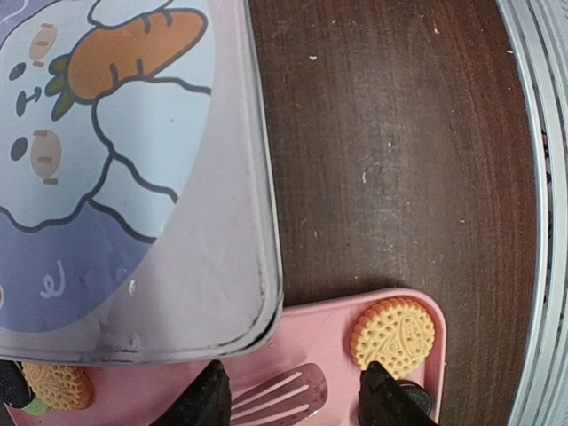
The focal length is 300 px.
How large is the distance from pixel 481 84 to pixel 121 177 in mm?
202

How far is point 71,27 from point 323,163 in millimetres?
127

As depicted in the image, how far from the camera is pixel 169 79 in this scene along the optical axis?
7.4 centimetres

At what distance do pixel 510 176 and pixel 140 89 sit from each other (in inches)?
8.08

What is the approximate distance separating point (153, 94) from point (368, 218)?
0.115 metres

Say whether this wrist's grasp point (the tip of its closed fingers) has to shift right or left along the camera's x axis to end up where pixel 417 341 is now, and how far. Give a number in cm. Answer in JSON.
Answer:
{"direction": "right", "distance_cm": 6.7}

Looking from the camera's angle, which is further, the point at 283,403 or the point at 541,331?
the point at 541,331

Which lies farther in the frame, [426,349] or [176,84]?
[426,349]

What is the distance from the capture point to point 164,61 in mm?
74

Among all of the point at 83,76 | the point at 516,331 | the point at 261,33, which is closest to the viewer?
the point at 83,76

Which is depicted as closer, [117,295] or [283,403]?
[117,295]

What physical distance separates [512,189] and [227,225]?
0.183 m

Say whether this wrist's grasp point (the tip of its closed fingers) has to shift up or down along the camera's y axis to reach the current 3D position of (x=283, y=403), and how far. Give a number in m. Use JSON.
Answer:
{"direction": "down", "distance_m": 0.047}

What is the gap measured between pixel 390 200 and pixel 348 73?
71 millimetres

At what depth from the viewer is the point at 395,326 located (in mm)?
141

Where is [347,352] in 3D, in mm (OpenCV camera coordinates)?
(30, 71, 151)

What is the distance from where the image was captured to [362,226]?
150 mm

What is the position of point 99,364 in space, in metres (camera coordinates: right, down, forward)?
(-0.060, 0.045, 0.074)

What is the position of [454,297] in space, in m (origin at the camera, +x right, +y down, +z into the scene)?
(0.098, 0.046, 0.159)

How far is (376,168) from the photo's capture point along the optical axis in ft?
0.488

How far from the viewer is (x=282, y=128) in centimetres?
14.3

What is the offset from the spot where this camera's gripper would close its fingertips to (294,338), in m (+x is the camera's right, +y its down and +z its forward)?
(0.000, 0.007, 0.054)

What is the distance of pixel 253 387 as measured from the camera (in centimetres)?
14.7

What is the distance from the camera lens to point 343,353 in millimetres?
151

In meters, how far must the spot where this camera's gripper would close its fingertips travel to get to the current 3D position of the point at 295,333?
0.054

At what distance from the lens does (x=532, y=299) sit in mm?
167

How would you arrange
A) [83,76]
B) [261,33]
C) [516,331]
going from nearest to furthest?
[83,76] → [261,33] → [516,331]
